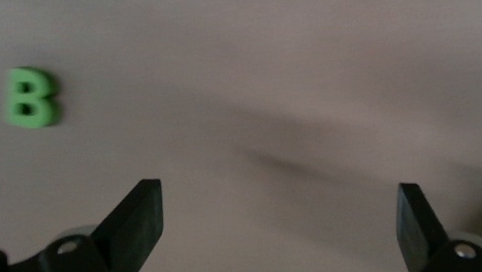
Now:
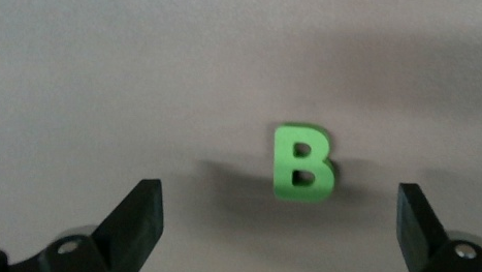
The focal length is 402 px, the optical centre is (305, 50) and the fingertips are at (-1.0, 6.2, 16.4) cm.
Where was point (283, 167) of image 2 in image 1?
[11, 99]
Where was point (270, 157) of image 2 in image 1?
[1, 89]
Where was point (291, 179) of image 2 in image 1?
[17, 109]
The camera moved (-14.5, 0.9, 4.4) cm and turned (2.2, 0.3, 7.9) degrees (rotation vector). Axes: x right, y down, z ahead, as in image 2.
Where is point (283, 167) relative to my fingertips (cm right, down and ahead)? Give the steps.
Same point in image 1: (11, 99)
Lens distortion: small
With the camera's turn undone = (11, 99) rotated by (-2.2, -0.3, -7.9) degrees = (16, 156)
Disparity in x = 16 − 283 = -267 px
Pixels from centre = 16 − 305 = -289 px
Depth = (focal length × move right − pixels from centre × move ahead) ÷ disparity = (402 × (-14.5) − (-289) × 4.4) ÷ (-267) = (-5829 − (-1271.6)) ÷ (-267) = -4557.4 ÷ (-267) = 17.1 cm
Right of the camera = (x − centre x) × depth ÷ focal length = (283 − 305) × 17.1 ÷ 402 = -0.9 cm
Down from the camera = (y − centre y) × depth ÷ focal length = (167 − 50) × 17.1 ÷ 402 = 5.0 cm
Offset = (right, down, depth) − fingertips = (-0.9, 5.0, 17.1) − (-1.0, 6.2, 16.4) = (0.1, -1.2, 0.7) cm
Between the fingers? maybe
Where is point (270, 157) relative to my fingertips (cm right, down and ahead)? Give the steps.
Same point in image 1: (1, 89)
Lens distortion: small
With the camera's turn undone = (1, 89) rotated by (-2.2, -0.3, -7.9) degrees = (5, 147)
Disparity in x = 5 − 270 = -265 px
Pixels from centre = 5 − 305 = -300 px
Depth = (focal length × move right − pixels from centre × move ahead) ÷ disparity = (402 × (-14.5) − (-300) × 4.4) ÷ (-265) = (-5829 − (-1320)) ÷ (-265) = -4509 ÷ (-265) = 17.0 cm
Right of the camera = (x − centre x) × depth ÷ focal length = (270 − 305) × 17.0 ÷ 402 = -1.5 cm
Down from the camera = (y − centre y) × depth ÷ focal length = (157 − 50) × 17.0 ÷ 402 = 4.5 cm
Offset = (right, down, depth) − fingertips = (-1.5, 4.5, 17.0) − (-1.0, 6.2, 16.4) = (-0.5, -1.7, 0.6) cm
Between the fingers? maybe
